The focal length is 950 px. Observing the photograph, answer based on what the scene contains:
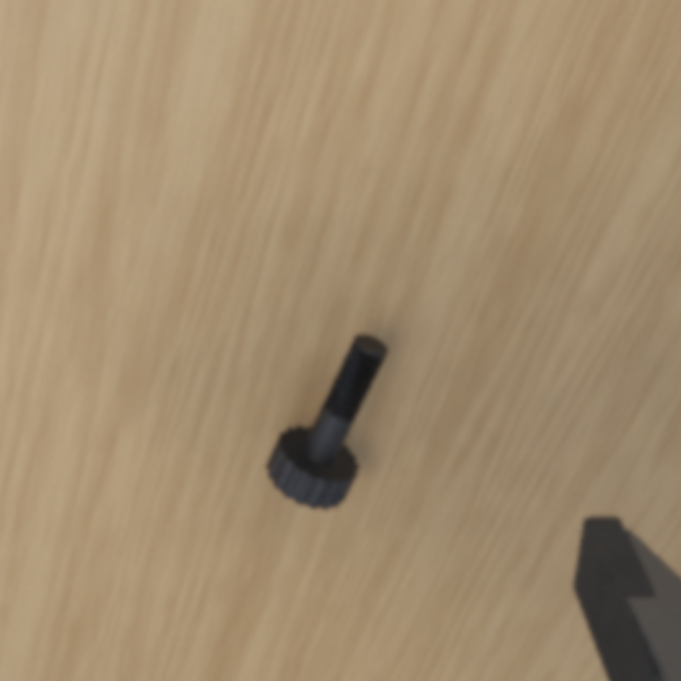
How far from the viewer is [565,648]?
0.323 metres

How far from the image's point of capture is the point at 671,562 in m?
0.308

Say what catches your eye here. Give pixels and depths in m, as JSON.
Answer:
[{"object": "bolt", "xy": [318, 453], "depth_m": 0.258}]

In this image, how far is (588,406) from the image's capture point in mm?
277

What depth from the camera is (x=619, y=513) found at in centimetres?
29.6

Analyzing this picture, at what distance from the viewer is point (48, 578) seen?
295 mm

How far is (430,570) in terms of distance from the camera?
303 mm

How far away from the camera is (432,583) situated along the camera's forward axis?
30.6 centimetres
